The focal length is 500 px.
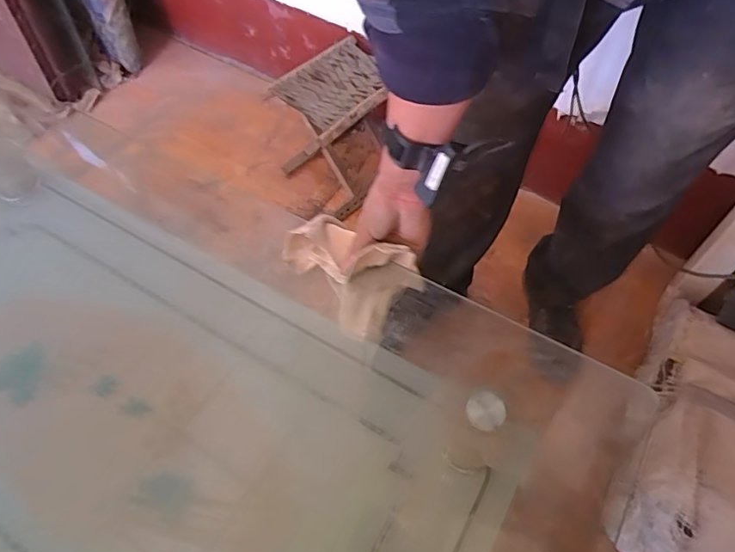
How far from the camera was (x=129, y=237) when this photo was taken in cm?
107.8

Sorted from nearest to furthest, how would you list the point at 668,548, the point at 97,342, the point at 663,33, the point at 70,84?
the point at 663,33
the point at 668,548
the point at 97,342
the point at 70,84

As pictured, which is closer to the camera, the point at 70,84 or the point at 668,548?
the point at 668,548

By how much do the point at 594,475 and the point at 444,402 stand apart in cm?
45.4

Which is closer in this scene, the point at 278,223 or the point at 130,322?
the point at 130,322

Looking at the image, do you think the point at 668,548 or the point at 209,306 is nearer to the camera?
the point at 668,548

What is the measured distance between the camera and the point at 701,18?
45.7 cm

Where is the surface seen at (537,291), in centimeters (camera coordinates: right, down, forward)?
(31.8, 2.8, 91.9)

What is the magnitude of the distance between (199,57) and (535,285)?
1.226 m

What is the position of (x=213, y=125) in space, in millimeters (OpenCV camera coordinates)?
(-436, -428, 1447)

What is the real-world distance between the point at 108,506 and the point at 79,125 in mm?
931

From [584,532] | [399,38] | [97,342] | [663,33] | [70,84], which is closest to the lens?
[399,38]

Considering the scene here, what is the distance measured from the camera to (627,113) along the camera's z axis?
1.890 feet

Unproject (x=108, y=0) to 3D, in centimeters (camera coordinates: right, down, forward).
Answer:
(-68.1, -72.9, 134.9)

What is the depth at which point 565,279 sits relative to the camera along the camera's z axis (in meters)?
0.822

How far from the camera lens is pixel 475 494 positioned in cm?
61.9

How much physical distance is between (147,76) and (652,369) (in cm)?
150.3

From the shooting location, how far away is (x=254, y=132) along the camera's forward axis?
1410mm

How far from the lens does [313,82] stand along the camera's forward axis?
3.471 feet

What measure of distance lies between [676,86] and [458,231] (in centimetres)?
35.0

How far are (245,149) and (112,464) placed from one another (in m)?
0.827

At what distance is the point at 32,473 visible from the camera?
0.799 meters

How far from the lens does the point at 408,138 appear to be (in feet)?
1.589
